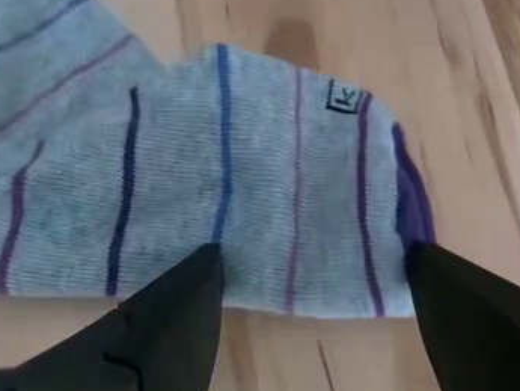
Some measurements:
What distance lies between the grey striped sock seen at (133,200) and the tips of the gripper?
A. 46 mm
B. 23 mm
A

